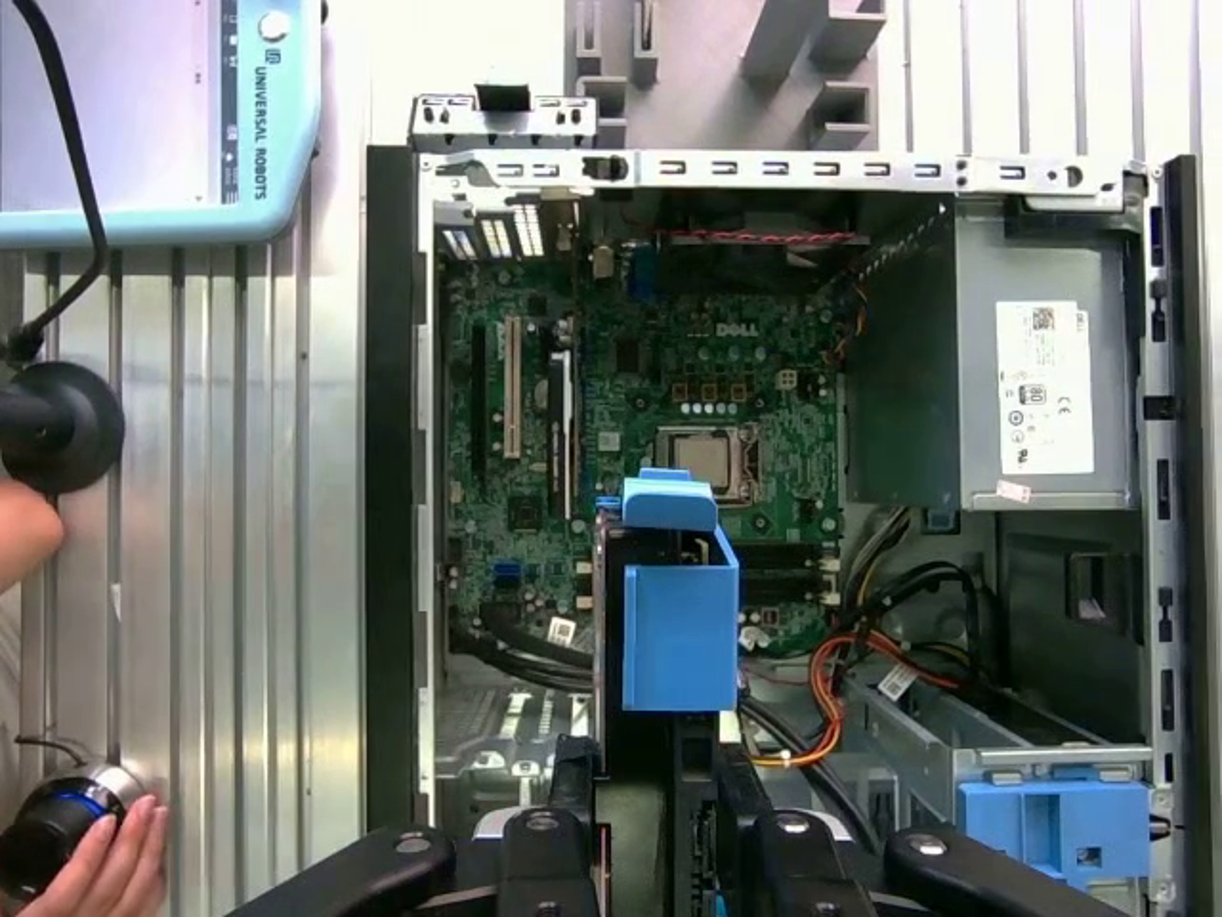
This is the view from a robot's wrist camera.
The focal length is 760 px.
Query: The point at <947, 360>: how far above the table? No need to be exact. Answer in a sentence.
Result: It's 15 centimetres up.
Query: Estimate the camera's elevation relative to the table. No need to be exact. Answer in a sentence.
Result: The camera is at 49 centimetres.
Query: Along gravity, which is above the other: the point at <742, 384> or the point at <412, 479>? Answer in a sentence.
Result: It's the point at <412, 479>.
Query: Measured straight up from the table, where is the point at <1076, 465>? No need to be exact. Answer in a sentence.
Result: Its height is 16 centimetres.
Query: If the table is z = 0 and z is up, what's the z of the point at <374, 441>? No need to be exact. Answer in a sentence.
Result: It's 17 centimetres up.
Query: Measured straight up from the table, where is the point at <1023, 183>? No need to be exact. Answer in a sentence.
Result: It's 17 centimetres up.
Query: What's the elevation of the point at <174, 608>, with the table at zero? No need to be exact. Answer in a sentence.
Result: It's 0 centimetres up.
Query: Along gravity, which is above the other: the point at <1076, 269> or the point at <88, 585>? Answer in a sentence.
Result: The point at <1076, 269> is higher.
